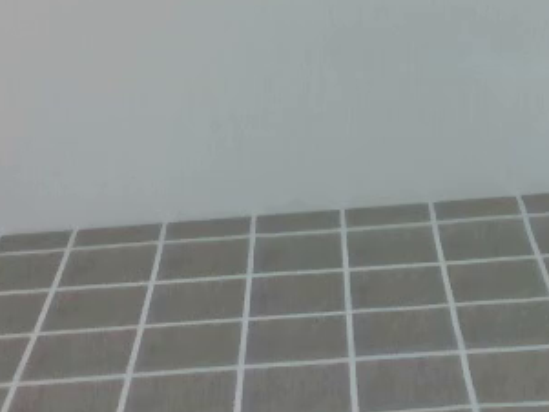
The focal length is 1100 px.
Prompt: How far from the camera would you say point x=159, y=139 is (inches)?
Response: 19.5 inches

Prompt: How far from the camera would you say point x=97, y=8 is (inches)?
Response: 18.3 inches

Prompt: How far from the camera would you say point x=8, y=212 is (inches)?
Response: 20.2 inches

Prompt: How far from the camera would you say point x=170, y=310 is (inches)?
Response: 18.1 inches

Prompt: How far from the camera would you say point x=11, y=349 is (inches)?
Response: 17.3 inches

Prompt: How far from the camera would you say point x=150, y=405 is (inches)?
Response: 16.0 inches

